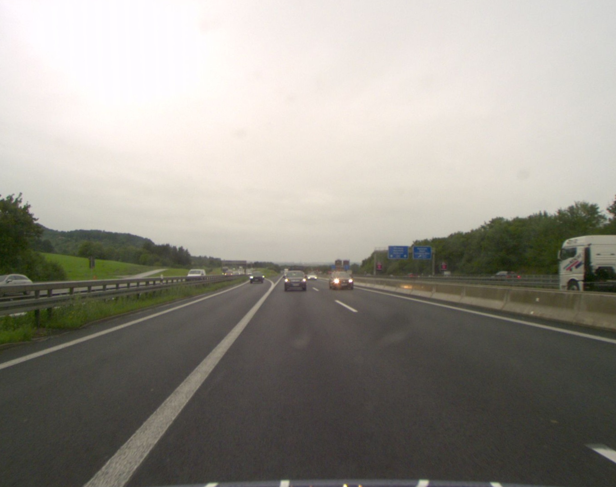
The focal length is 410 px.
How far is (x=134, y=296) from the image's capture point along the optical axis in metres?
20.8

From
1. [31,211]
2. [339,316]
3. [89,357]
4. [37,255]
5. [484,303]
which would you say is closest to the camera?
[89,357]

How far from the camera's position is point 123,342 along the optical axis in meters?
9.93

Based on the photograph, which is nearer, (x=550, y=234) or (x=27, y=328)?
(x=27, y=328)

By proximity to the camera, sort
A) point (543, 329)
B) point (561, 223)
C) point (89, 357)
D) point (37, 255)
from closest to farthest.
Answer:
point (89, 357) → point (543, 329) → point (37, 255) → point (561, 223)

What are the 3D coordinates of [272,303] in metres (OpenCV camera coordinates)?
(-1.91, 3.14, 21.07)

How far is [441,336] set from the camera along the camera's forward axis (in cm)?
1009

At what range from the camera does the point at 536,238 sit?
251 ft

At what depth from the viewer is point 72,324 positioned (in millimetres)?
11743

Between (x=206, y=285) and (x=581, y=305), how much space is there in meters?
32.7

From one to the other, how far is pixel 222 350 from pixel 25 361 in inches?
153

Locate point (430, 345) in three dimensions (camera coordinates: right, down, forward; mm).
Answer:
(2637, 2239, 8996)

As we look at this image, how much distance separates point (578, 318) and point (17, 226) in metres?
42.6

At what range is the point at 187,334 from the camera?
10.8 m

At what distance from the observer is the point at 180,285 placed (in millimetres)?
26646

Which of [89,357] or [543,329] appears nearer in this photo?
[89,357]

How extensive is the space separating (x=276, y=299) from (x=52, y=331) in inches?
544

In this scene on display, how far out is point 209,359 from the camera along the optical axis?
7773 mm

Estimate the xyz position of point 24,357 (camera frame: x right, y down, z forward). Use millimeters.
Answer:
(-6045, 2411, 8204)

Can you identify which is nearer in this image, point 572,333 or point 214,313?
point 572,333

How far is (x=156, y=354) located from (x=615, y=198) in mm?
73886

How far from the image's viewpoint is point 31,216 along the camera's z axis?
3720 centimetres

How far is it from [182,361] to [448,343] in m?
5.77
